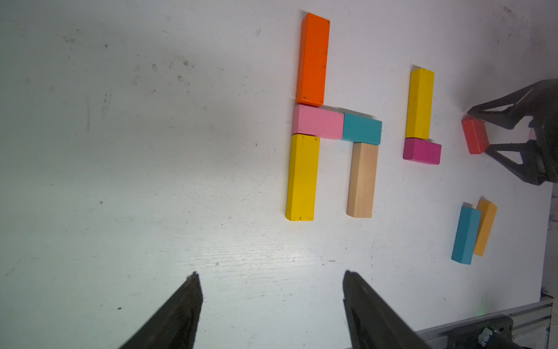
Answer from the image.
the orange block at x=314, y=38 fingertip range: 223 millimetres.
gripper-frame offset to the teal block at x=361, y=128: Right: 103 millimetres, up: 25 millimetres, forward: 171 millimetres.
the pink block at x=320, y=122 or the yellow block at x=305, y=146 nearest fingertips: The yellow block.
